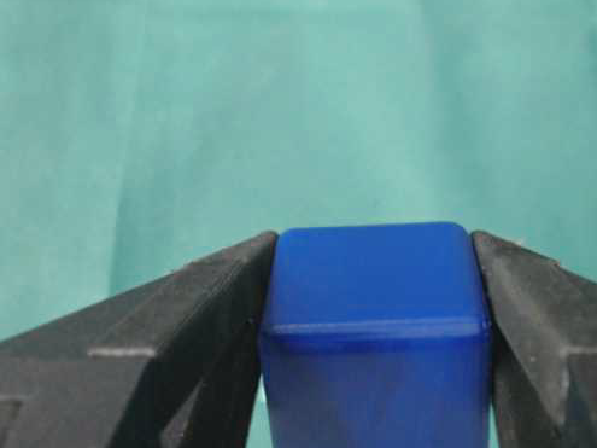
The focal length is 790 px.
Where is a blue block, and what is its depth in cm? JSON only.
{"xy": [376, 329], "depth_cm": 12.5}
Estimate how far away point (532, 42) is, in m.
0.419
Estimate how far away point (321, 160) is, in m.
0.379
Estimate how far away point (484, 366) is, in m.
0.127
